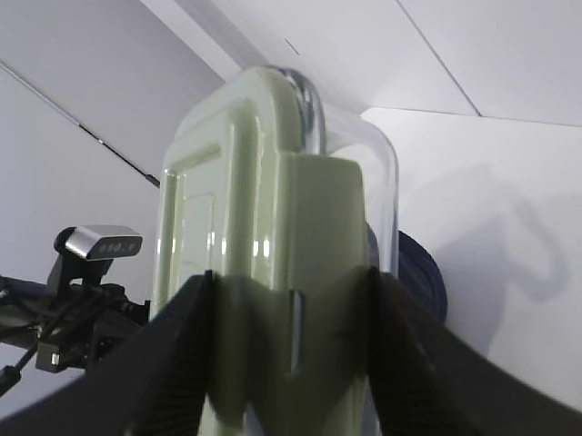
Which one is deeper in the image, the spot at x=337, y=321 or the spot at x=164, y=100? the spot at x=164, y=100
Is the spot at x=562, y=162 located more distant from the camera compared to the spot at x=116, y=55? no
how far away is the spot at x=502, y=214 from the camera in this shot approx. 19.1 inches
